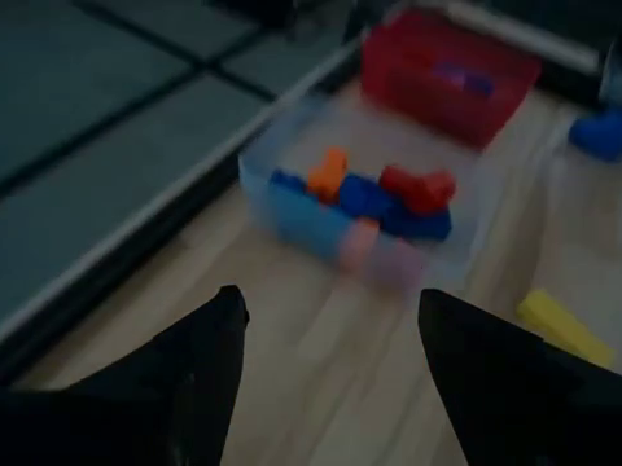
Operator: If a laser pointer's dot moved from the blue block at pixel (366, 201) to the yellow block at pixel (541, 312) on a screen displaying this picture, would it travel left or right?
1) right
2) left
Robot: 1) right
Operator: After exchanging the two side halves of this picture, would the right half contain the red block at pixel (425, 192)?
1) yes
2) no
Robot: 2) no
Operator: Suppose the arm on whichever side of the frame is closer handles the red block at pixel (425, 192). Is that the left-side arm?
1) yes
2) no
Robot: 2) no
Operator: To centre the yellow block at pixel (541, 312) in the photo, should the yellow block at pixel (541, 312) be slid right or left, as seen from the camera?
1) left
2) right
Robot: 1) left
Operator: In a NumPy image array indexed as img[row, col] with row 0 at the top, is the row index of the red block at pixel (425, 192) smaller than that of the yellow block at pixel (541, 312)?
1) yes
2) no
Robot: 1) yes
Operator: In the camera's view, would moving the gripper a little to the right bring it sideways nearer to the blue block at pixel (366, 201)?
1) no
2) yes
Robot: 2) yes
